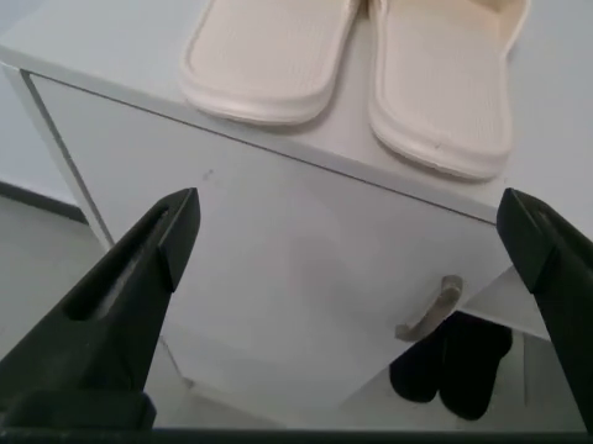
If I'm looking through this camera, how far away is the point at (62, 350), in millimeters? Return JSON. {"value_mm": 69}
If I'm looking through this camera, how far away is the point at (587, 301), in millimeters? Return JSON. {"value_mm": 80}
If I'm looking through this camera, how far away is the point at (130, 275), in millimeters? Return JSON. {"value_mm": 88}
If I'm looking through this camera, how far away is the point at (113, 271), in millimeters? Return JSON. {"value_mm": 88}
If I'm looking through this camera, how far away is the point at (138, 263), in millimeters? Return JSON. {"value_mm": 91}
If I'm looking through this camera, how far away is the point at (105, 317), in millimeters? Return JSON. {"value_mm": 76}
